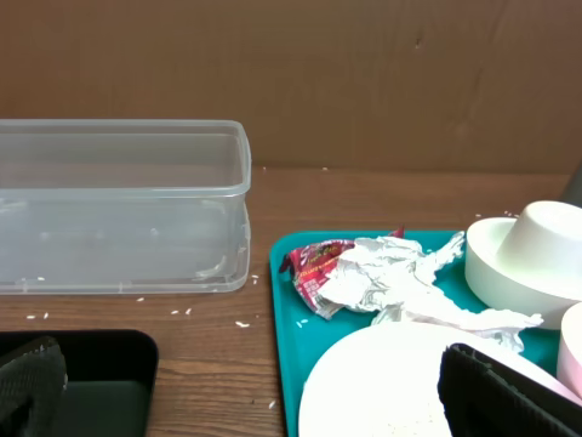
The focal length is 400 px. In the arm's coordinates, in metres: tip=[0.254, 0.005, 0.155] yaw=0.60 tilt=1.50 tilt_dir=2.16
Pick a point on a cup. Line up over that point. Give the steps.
Cup: pixel (555, 237)
Spot straight below the gripper: below the image
Error right in the image: about 0.238 m
Error up in the image: about 0.189 m
Image right, in the arm's axes = (cos(yaw), sin(yaw)) = (cos(0.60), sin(0.60)) = (0.825, 0.565)
Image up, in the arm's axes = (-sin(yaw), cos(yaw)) = (-0.565, 0.825)
Move = error right * image right + error up * image up = 0.238 * (0.825, 0.565) + 0.189 * (-0.565, 0.825) = (0.090, 0.290) m
Goal = tip + move = (0.254, 0.005) + (0.090, 0.290) = (0.344, 0.295) m
Distance to move = sqrt(0.090^2 + 0.290^2) = 0.304 m
Lined up before moving (within 0.02 m)? 0.304 >= 0.02, so no
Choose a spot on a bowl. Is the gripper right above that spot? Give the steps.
Bowl: pixel (506, 282)
Spot straight below the gripper: below the image
Error right in the image: about 0.204 m
Error up in the image: about 0.176 m
Image right, in the arm's axes = (cos(yaw), sin(yaw)) = (cos(0.60), sin(0.60)) = (0.825, 0.565)
Image up, in the arm's axes = (-sin(yaw), cos(yaw)) = (-0.565, 0.825)
Move = error right * image right + error up * image up = 0.204 * (0.825, 0.565) + 0.176 * (-0.565, 0.825) = (0.069, 0.260) m
Goal = tip + move = (0.254, 0.005) + (0.069, 0.260) = (0.323, 0.265) m
Distance to move = sqrt(0.069^2 + 0.260^2) = 0.269 m
Lined up (within 0.02 m)? 0.269 >= 0.02, so no
